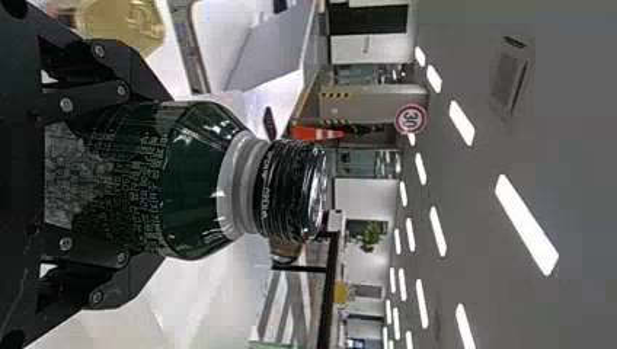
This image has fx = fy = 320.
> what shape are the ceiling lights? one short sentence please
they're long, thin rectangles.
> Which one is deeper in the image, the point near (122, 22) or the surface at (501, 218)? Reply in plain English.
I think the surface at (501, 218).
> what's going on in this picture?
a black gripper is holding a dark bottle in a sideways view of an office-like room with rows of bright ceiling lights.
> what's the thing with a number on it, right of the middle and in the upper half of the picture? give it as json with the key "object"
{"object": "speed limit sign"}
